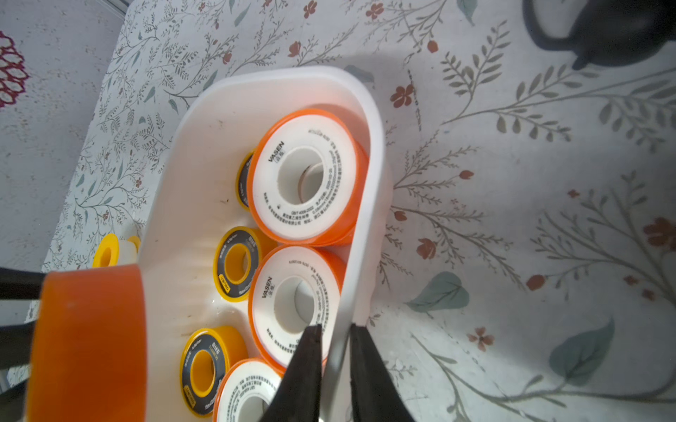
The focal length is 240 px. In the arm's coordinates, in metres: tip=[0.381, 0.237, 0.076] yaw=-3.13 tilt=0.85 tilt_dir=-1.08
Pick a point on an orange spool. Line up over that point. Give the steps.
Orange spool: pixel (304, 207)
Where the gripper would land: (336, 340)
Offset right in the picture ≈ -0.024 m
Offset up in the picture ≈ 0.056 m
Picture right, in the arm's axes = (cos(yaw), sin(yaw)) = (cos(-3.13), sin(-3.13)) = (-1.000, -0.012)
Picture up, in the arm's axes = (-sin(yaw), cos(yaw)) = (0.012, -1.000)
Move = offset right × picture right + offset up × picture up = -0.024 × (-1.000, -0.012) + 0.056 × (0.012, -1.000) = (0.025, -0.056) m
Target = tip + move = (0.381, 0.237) + (0.025, -0.056) = (0.406, 0.181) m
Length of the move = √(0.025² + (-0.056)²) = 0.061 m
Lined up to begin with (within 0.02 m)? 0.061 ≥ 0.02, so no
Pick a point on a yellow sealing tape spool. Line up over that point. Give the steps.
Yellow sealing tape spool: pixel (214, 349)
Where the gripper would land: (336, 340)
Offset right in the picture ≈ -0.124 m
Offset up in the picture ≈ -0.029 m
Picture right, in the arm's axes = (cos(yaw), sin(yaw)) = (cos(-3.13), sin(-3.13)) = (-1.000, -0.012)
Picture up, in the arm's axes = (-sin(yaw), cos(yaw)) = (0.012, -1.000)
Move = offset right × picture right + offset up × picture up = -0.124 × (-1.000, -0.012) + (-0.029) × (0.012, -1.000) = (0.124, 0.030) m
Target = tip + move = (0.381, 0.237) + (0.124, 0.030) = (0.505, 0.267) m
Length of the move = √(0.124² + 0.030²) = 0.128 m
Lined up to begin with (within 0.02 m)? 0.128 ≥ 0.02, so no
